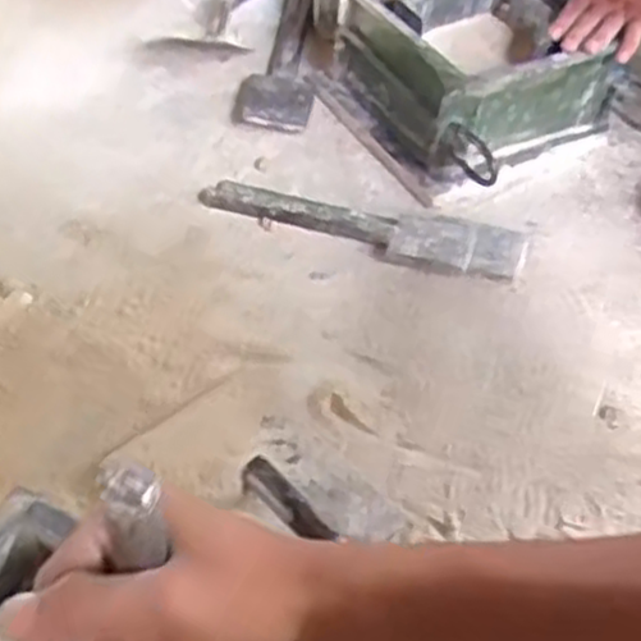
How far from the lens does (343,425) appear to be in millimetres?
798

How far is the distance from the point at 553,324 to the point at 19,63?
26.89 inches

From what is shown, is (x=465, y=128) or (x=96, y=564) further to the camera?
(x=465, y=128)

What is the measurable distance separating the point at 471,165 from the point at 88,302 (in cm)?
39.4

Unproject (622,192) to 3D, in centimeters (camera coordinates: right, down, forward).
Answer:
(32.6, -13.8, 101.3)

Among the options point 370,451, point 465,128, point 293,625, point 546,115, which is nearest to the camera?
point 293,625

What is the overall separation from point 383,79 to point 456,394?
36.9 cm

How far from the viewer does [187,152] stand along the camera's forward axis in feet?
3.31

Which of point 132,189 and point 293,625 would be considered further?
point 132,189

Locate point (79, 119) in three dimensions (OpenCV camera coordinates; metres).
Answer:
(-0.269, -0.225, 1.040)

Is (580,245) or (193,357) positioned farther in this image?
(580,245)

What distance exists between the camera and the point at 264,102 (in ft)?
3.37

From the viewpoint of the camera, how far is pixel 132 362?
82.8cm

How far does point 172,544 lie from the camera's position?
32.0 centimetres

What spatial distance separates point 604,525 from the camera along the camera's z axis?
75.0 centimetres

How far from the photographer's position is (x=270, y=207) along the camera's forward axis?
937 mm

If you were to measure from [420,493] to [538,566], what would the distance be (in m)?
0.42

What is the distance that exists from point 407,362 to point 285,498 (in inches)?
8.06

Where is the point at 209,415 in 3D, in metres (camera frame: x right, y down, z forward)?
(-0.095, 0.081, 0.795)

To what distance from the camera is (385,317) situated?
868mm

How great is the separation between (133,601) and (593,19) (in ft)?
2.75

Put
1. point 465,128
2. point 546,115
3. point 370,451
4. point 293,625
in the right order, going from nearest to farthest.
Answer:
point 293,625 < point 370,451 < point 465,128 < point 546,115

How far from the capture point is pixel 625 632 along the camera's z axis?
334mm
